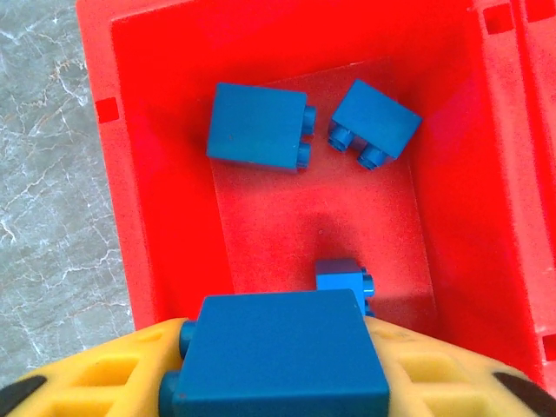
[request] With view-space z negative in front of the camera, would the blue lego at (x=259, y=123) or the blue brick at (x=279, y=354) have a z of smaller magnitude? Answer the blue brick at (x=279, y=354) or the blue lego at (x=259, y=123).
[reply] The blue brick.
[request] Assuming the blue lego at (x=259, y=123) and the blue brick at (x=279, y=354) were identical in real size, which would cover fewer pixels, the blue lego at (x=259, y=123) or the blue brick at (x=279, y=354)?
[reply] The blue lego.
